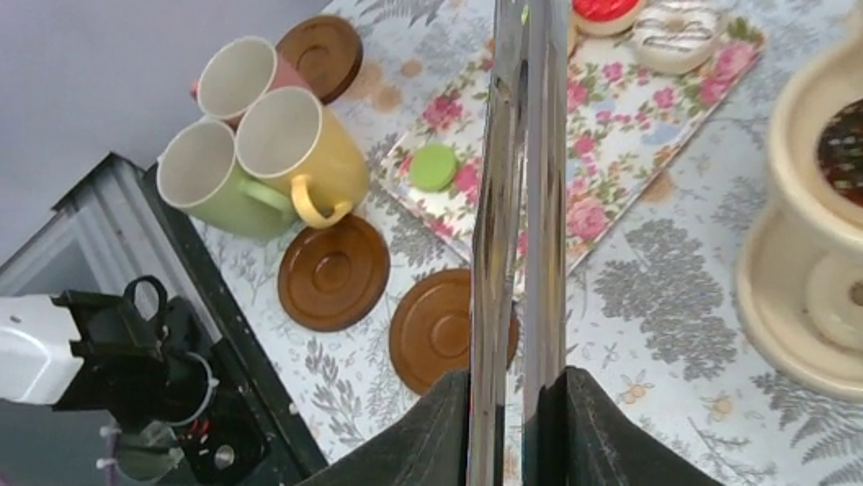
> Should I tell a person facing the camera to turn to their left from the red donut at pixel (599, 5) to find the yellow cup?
no
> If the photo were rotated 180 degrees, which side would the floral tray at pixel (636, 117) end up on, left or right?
left
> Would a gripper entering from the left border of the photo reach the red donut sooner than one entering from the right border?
no
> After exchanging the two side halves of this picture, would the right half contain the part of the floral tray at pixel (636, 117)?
no
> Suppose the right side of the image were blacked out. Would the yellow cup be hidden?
no
